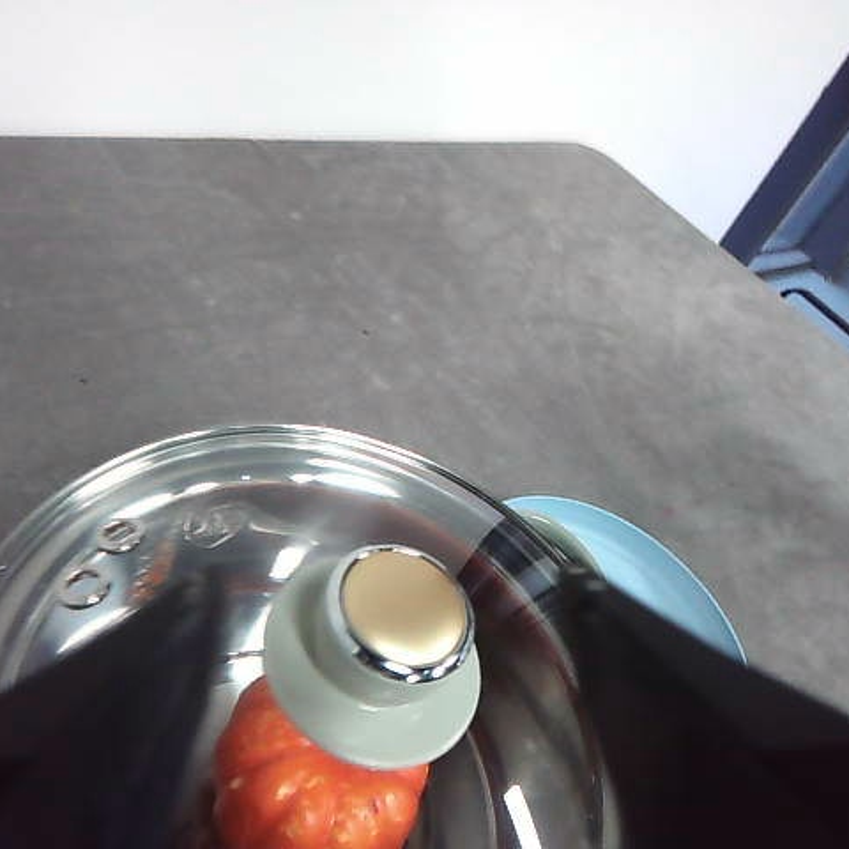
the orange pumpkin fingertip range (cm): 16
